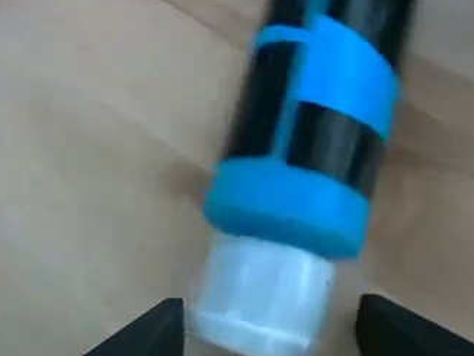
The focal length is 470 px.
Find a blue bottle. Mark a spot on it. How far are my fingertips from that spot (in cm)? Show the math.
Where the fingertips would meet: at (283, 323), depth: about 10.9 cm
Blue bottle: at (287, 204), depth: about 8.6 cm
Ahead = object depth - fingertip depth = 8.6 - 10.9 = -2.3 cm
Right of the fingertips: about -0.2 cm
Down from the fingertips: about -2.5 cm
Straight-line distance = sqrt(ahead^2 + right^2 + down^2) = sqrt((-2.3)^2 + (-0.2)^2 + (-2.5)^2) = 3.4 cm
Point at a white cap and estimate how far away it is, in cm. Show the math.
Position in the image: (266, 281)
Opposite edges: (202, 281), (324, 317)
Size in the image = sqrt((324 - 202)^2 + (317 - 281)^2) = 127 px
True size: about 2.5 cm
Distance from the camera = focal length * true size / size in the image = 470 * 2.5 / 127 = 9.3 cm
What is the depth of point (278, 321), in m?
0.087
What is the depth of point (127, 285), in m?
0.122
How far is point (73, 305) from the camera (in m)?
0.123
